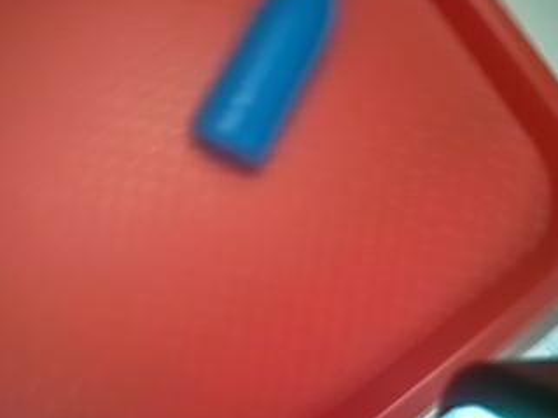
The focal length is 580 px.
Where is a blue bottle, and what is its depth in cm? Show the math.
Pixel: (277, 49)
Opposite edges: (254, 15), (322, 53)
Apparent size = sqrt((322 - 254)^2 + (53 - 15)^2) = 78 px
Real size: about 3.2 cm
Depth = focal length * real size / apparent size = 580 * 3.2 / 78 = 23.8 cm
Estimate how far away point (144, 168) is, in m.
0.25
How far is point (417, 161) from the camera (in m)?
0.25
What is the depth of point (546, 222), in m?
0.25
